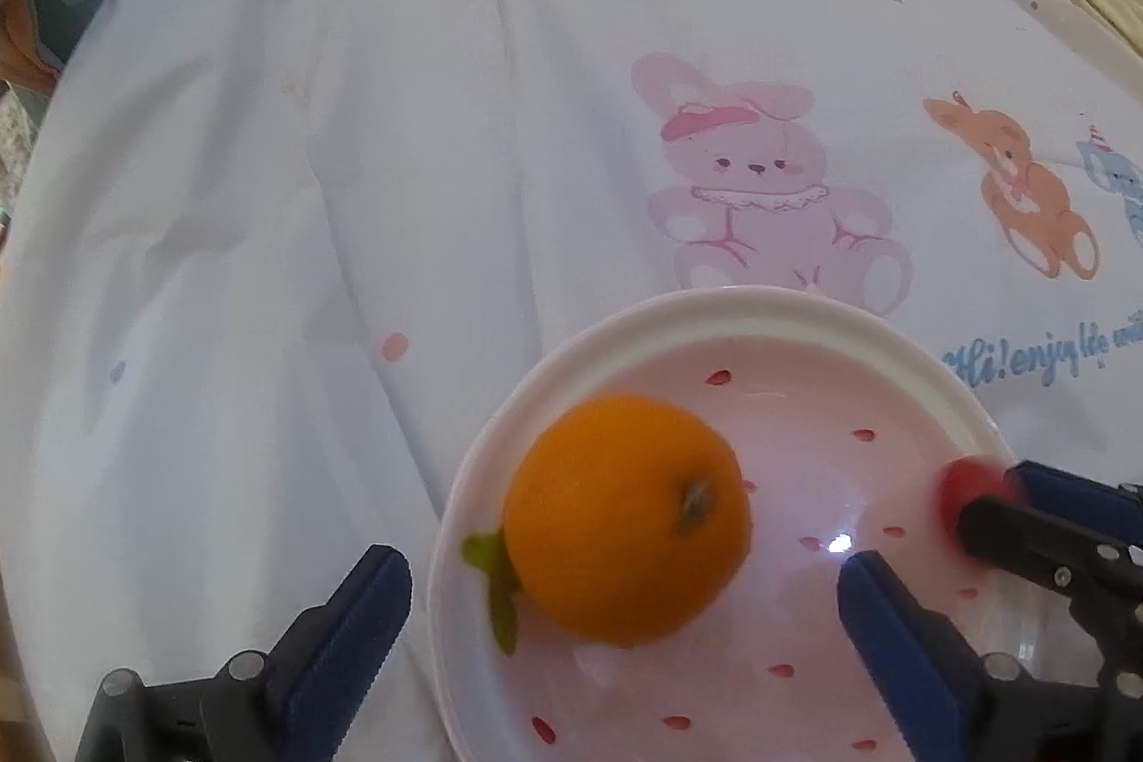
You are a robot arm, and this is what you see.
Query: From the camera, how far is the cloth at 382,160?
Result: ~19.3 cm
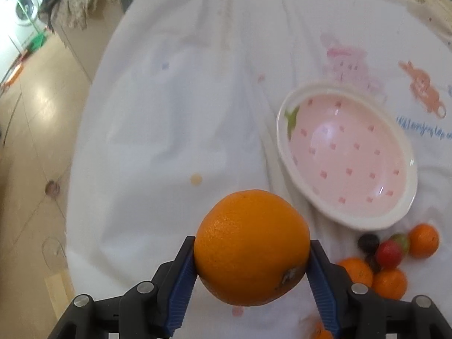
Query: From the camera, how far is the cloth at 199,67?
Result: ~27.2 cm
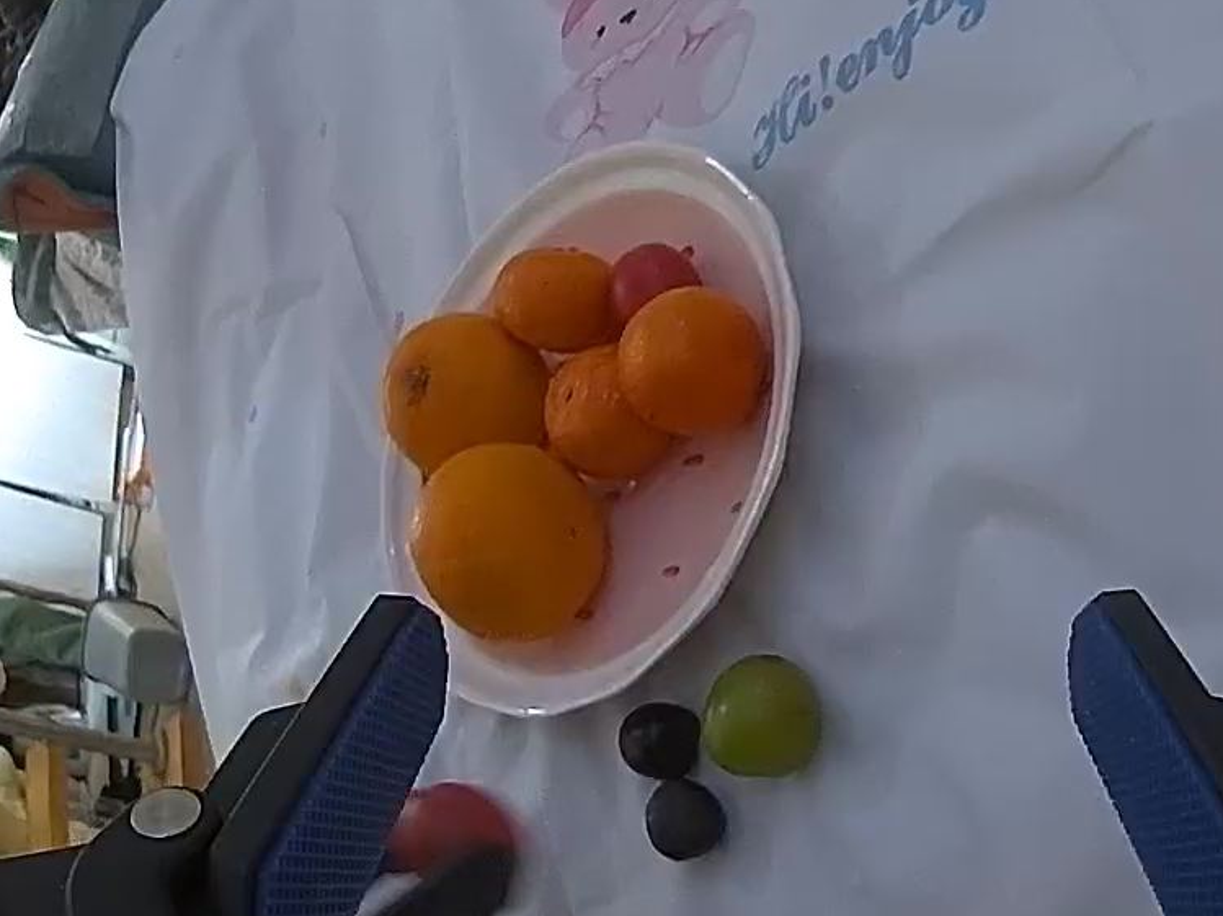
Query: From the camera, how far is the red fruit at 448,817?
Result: ~21.3 cm
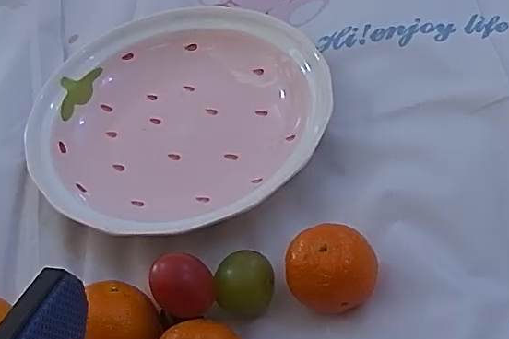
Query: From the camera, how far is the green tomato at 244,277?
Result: ~26.3 cm
